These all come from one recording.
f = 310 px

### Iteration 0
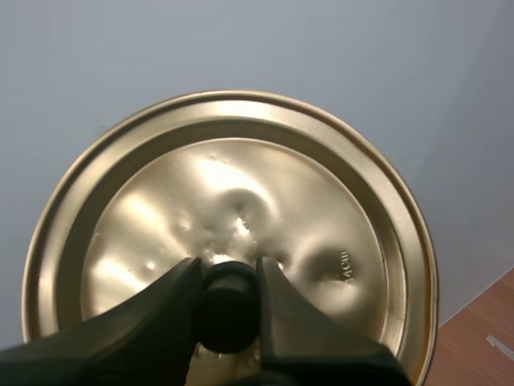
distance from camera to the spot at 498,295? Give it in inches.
22.0 inches.
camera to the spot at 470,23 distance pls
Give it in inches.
14.7 inches.

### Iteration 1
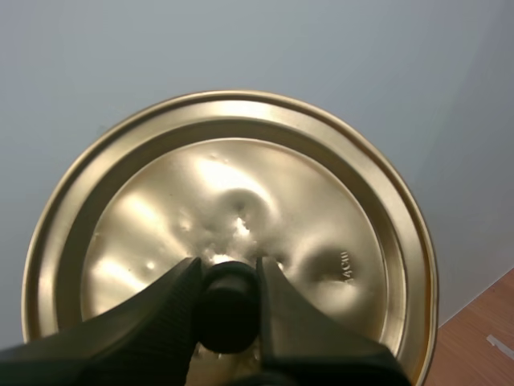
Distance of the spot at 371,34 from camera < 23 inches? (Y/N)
Y.
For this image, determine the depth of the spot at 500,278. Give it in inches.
22.8 inches.

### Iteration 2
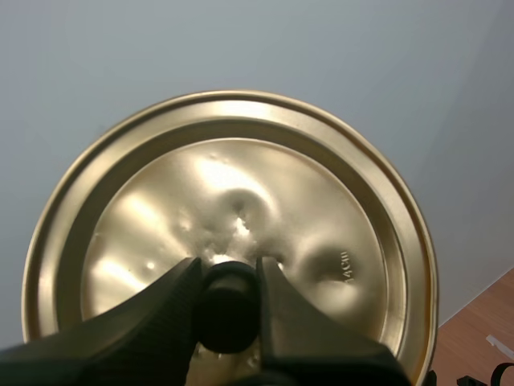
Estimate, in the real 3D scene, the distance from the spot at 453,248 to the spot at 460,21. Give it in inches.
13.3 inches.
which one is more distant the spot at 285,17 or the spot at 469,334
The spot at 469,334.
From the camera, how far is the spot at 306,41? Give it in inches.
12.3 inches.
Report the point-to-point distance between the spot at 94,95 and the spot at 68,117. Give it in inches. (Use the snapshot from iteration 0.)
1.2 inches.

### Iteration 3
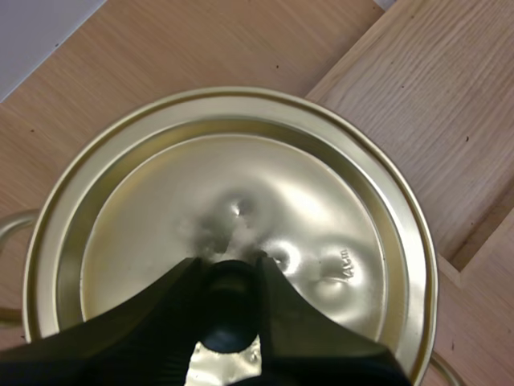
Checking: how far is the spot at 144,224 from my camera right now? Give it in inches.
5.4 inches.
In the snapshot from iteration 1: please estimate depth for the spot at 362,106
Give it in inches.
14.0 inches.
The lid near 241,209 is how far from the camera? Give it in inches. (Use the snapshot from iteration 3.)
5.5 inches.

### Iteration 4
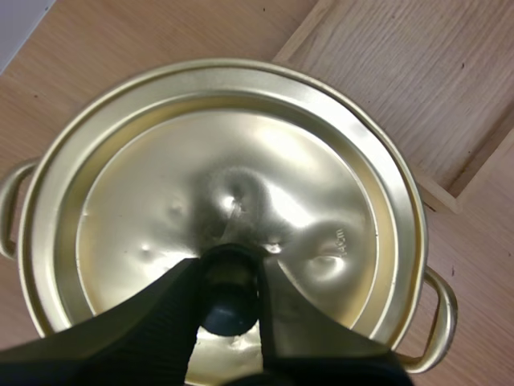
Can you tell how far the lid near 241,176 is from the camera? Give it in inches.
5.1 inches.
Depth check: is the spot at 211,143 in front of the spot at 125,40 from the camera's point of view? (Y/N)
Y.
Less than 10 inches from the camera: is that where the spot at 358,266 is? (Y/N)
Y.

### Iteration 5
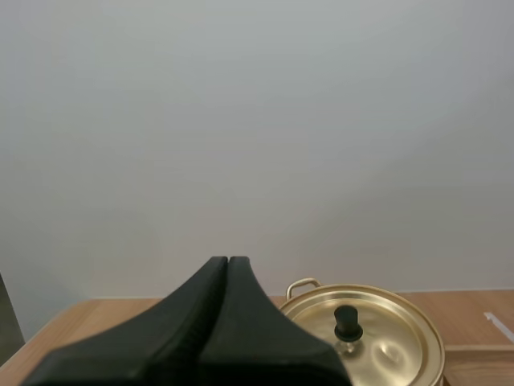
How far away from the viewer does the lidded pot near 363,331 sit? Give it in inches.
13.2 inches.
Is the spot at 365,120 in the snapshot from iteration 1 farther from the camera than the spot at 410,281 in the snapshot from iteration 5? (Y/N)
N.
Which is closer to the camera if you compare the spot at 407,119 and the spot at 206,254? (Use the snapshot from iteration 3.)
The spot at 206,254.
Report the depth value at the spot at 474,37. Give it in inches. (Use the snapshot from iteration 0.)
15.0 inches.
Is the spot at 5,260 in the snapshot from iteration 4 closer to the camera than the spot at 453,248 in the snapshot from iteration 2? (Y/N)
Y.
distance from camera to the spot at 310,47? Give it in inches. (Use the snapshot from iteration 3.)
8.8 inches.
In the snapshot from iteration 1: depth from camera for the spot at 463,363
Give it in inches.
19.9 inches.
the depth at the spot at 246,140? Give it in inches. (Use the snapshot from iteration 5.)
18.2 inches.
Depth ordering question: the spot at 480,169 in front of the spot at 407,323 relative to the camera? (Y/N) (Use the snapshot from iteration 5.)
N.
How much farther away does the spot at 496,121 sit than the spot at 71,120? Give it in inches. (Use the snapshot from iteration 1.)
6.5 inches.
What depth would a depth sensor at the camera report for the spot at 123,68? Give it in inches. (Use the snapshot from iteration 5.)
17.3 inches.
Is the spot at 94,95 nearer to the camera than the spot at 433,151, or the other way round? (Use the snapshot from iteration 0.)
The spot at 94,95.
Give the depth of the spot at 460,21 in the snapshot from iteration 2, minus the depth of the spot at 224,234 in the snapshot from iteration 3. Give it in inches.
9.0 inches.
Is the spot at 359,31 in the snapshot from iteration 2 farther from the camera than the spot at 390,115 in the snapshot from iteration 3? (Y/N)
Y.
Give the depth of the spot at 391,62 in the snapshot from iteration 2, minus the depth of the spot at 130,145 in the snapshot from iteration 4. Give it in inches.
9.0 inches.
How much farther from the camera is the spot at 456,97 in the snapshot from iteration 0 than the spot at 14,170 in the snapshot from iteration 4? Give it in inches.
10.5 inches.
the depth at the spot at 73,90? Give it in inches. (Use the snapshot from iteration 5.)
17.7 inches.
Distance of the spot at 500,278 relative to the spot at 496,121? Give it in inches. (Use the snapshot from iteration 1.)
12.5 inches.
